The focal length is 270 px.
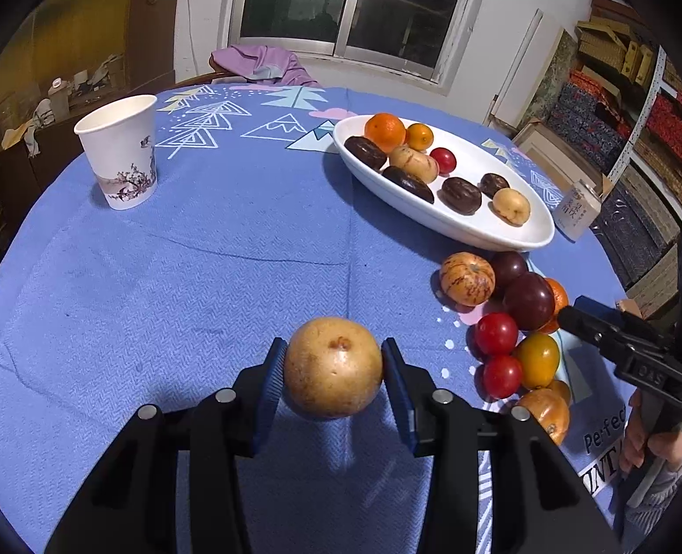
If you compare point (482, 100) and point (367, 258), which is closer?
point (367, 258)

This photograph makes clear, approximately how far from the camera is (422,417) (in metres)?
0.07

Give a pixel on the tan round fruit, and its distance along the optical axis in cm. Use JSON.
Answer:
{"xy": [333, 367], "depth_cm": 9.4}

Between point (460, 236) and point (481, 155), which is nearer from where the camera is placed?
point (460, 236)

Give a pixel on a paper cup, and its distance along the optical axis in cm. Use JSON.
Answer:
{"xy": [118, 153], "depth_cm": 13.0}

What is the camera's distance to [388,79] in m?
1.06

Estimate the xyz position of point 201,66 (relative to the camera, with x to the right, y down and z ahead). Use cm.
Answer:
(-65.7, -101.0, 86.0)

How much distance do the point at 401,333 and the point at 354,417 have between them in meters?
0.06

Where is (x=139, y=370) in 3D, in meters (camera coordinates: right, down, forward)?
(-0.105, 0.049, 0.106)

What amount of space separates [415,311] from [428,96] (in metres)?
1.41

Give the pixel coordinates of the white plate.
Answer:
(504, 236)

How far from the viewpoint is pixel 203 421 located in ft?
0.20

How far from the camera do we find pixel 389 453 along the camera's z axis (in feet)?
0.37

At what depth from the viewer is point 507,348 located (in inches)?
5.53

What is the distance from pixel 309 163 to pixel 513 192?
0.21m

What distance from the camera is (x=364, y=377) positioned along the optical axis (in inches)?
3.79

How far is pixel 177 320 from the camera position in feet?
0.42

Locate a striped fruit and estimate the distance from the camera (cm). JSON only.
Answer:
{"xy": [467, 279], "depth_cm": 15.9}

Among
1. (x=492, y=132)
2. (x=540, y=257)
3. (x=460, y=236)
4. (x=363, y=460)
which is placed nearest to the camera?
(x=363, y=460)

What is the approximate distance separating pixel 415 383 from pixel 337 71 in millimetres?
1394

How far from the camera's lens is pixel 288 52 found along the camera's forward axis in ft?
2.38
